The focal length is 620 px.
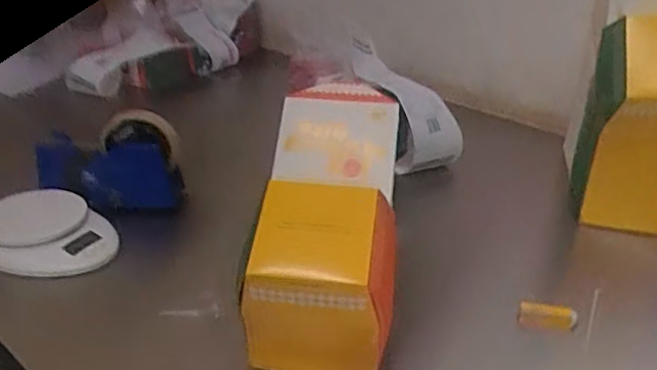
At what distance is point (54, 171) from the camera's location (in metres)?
0.723

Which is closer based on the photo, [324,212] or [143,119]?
[324,212]

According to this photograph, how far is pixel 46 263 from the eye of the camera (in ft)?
2.046

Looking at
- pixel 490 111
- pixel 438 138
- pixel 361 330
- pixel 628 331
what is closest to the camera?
pixel 361 330

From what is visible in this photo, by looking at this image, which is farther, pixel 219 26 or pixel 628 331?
pixel 219 26

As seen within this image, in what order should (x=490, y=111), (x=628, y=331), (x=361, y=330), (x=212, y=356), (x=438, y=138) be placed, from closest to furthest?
1. (x=361, y=330)
2. (x=212, y=356)
3. (x=628, y=331)
4. (x=438, y=138)
5. (x=490, y=111)

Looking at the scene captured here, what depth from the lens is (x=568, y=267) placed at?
83.2cm

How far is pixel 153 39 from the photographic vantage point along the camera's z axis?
1120 mm

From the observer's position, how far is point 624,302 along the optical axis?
734 millimetres

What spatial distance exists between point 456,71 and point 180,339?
0.762m

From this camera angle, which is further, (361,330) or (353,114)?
(353,114)

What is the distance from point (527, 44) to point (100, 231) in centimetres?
68.4

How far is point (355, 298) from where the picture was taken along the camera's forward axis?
17.70 inches

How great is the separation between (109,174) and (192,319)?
0.242 meters

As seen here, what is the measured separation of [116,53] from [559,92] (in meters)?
0.781

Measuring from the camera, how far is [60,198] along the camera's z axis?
0.706 m

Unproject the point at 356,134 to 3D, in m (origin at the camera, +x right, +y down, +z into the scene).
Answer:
(0.026, -0.047, 0.581)

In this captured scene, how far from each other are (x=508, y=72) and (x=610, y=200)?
381 millimetres

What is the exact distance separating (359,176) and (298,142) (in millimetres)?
66

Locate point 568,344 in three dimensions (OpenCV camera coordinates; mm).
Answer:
(296, 196, 763)

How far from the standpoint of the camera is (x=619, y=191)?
0.690 m

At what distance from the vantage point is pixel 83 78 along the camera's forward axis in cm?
113.1

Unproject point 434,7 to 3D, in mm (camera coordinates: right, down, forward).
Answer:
(154, -258, 906)
